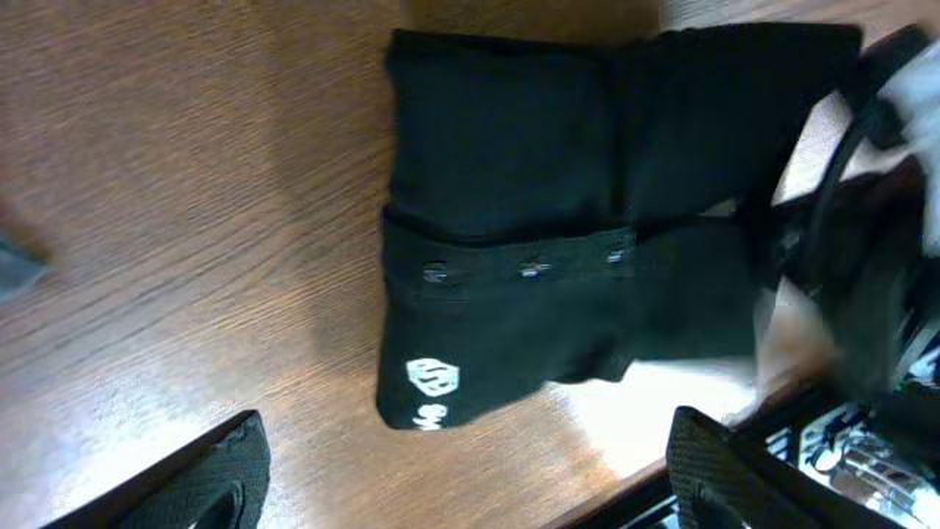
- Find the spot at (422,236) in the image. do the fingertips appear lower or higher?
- lower
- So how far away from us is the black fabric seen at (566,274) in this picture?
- 0.216m
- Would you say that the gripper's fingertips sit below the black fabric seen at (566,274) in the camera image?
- yes
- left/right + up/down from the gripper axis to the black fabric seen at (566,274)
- right by 0.043m / down by 0.027m
